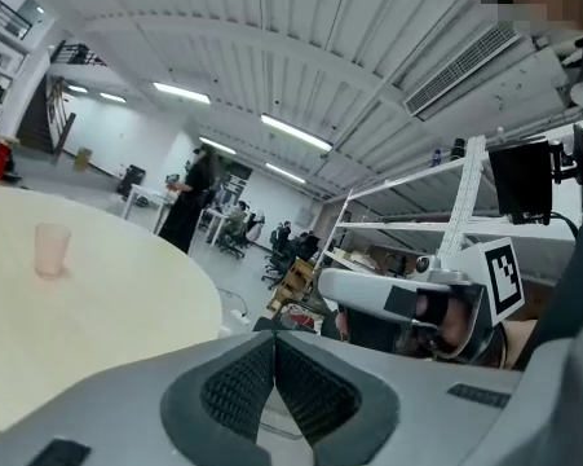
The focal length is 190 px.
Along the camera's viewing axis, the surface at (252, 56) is 81.3 in out.
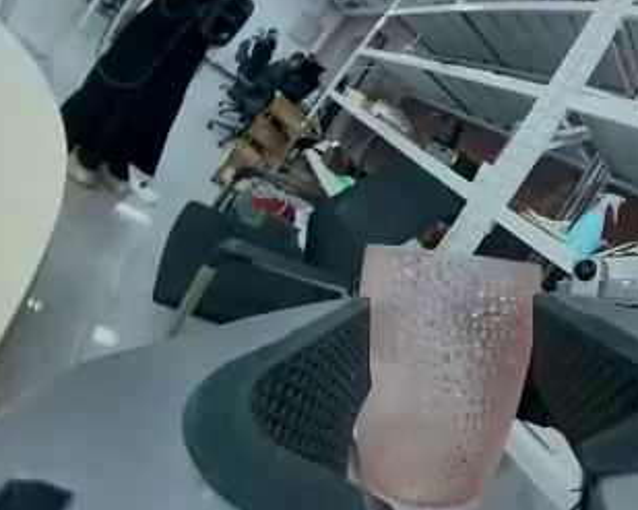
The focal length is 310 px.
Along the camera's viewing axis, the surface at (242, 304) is 35.5 in out.
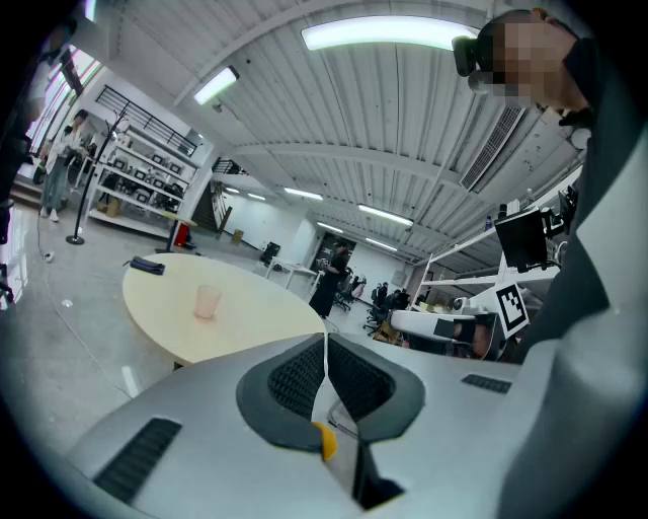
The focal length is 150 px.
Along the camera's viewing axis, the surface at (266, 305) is 30.8 in out.
